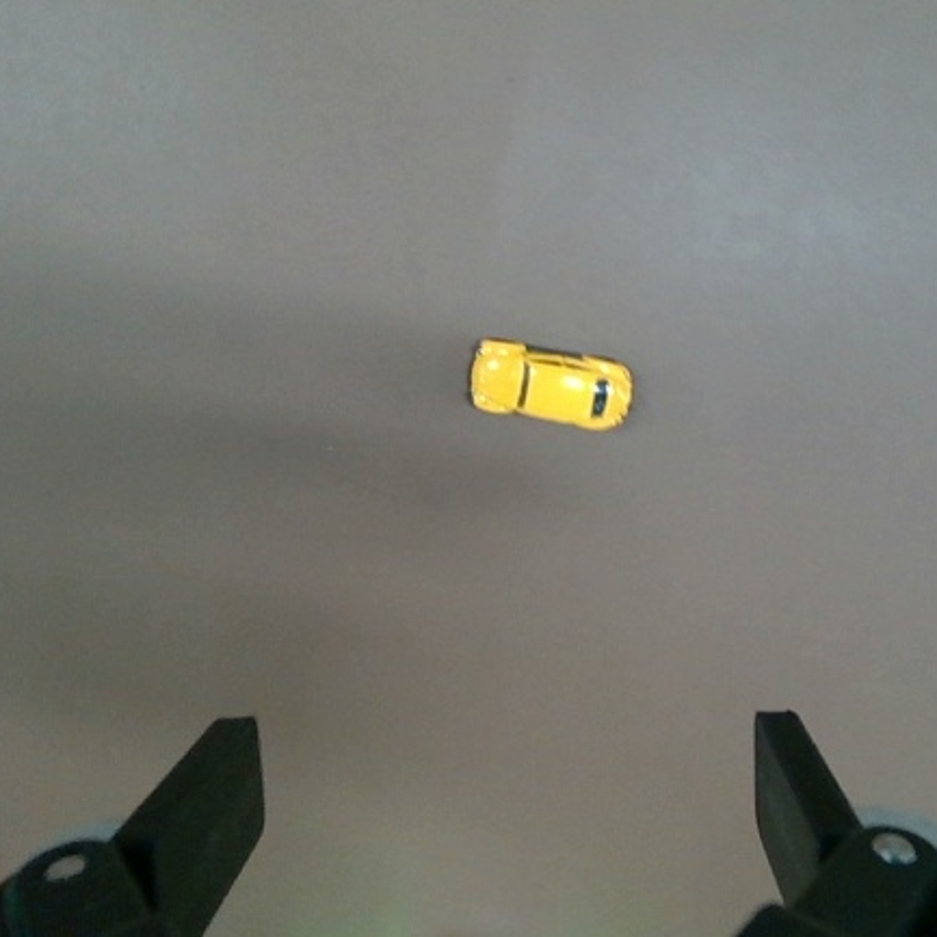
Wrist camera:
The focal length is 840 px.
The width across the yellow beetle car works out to 45 millimetres.
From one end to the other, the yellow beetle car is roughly 103 millimetres.
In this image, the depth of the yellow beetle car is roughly 531 millimetres.
